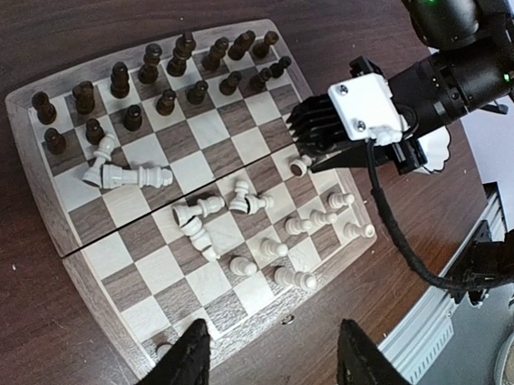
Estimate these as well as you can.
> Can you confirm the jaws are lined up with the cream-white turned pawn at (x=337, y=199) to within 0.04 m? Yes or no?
No.
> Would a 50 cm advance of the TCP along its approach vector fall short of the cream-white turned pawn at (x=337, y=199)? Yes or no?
No.
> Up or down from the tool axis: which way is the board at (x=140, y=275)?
down
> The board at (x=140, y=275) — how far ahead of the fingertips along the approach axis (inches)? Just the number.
3.9
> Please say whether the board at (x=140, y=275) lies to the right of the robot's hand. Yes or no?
No.
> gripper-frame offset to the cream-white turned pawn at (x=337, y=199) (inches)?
right by 2.5, down by 2.4 and forward by 8.1
